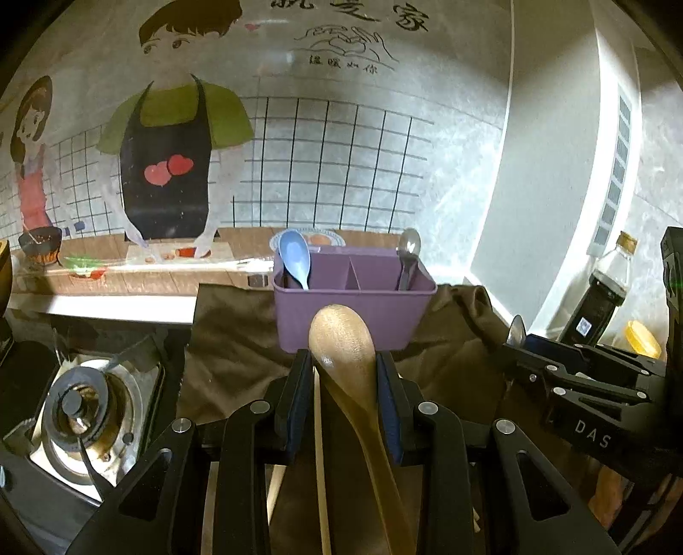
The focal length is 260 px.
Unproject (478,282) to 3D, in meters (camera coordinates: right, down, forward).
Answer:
(0.257, -0.011, 0.453)

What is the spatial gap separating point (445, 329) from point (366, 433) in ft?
1.033

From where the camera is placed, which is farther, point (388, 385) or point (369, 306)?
point (369, 306)

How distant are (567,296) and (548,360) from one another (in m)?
0.295

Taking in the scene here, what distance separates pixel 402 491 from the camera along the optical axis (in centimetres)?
18.8

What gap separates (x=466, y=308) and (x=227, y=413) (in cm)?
38.1

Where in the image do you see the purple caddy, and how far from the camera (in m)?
(397, 318), 0.309 m

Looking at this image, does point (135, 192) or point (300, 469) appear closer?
point (300, 469)

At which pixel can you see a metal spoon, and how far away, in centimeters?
[408,256], 34.5 centimeters

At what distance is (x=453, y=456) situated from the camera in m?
0.056

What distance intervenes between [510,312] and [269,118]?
47.0cm

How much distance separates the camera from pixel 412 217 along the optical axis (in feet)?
1.342

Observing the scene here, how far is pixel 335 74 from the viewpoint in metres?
0.267

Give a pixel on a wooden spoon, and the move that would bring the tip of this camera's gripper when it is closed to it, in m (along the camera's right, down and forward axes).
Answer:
(343, 354), offset (0.000, -0.005, -0.014)

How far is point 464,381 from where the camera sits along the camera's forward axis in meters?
0.307

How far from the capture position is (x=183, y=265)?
0.372 metres

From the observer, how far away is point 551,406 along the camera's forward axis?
0.271ft

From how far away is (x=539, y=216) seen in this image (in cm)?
30.2

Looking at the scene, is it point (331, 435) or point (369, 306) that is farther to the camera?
point (369, 306)

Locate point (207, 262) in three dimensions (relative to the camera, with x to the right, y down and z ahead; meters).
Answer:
(-0.218, -0.042, 0.383)

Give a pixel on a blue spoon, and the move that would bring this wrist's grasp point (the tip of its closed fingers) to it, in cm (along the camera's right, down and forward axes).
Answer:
(294, 256), offset (-5.8, -7.3, 18.1)
